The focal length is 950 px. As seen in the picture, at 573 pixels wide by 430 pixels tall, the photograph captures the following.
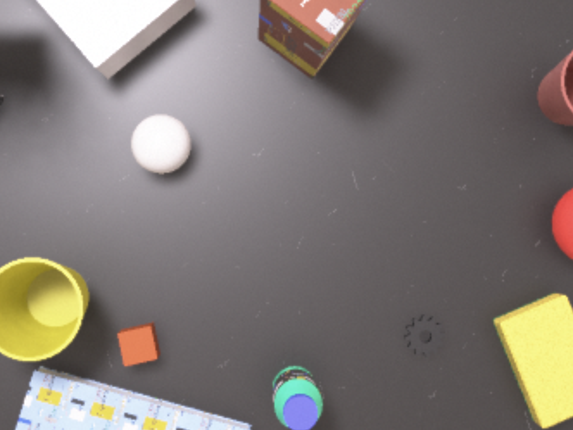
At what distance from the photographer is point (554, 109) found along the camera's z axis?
914mm

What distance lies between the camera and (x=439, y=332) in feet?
3.15

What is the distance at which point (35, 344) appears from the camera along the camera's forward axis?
0.88 metres

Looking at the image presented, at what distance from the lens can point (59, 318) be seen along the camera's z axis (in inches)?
37.35

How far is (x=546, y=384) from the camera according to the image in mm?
937

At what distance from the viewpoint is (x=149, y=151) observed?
901 mm

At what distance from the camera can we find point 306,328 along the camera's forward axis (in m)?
0.96

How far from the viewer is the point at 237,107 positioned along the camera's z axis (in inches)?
37.72

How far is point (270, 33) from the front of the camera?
0.88m
